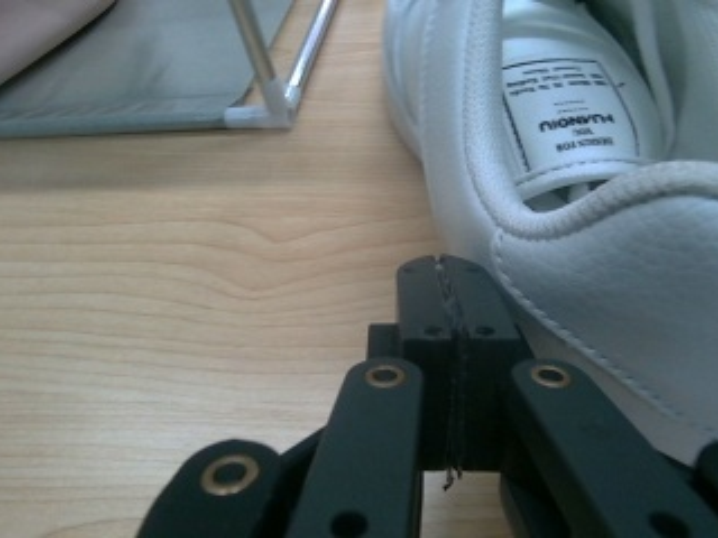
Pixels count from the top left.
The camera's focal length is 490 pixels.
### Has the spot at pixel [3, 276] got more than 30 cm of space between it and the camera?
No

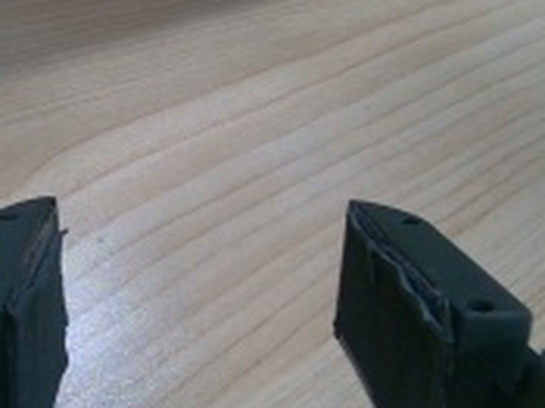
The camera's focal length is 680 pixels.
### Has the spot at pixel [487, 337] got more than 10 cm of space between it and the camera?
No

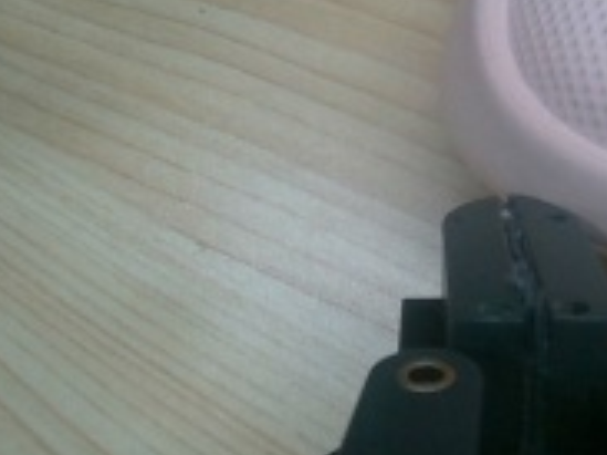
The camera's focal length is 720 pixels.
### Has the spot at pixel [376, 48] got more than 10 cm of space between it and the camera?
Yes

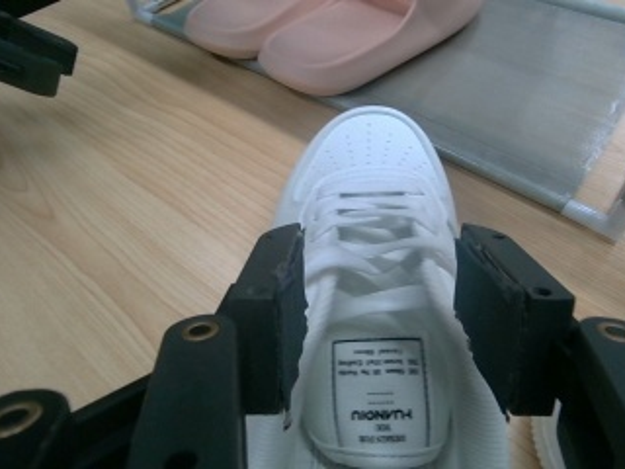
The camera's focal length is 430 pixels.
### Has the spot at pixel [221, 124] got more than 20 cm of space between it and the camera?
Yes

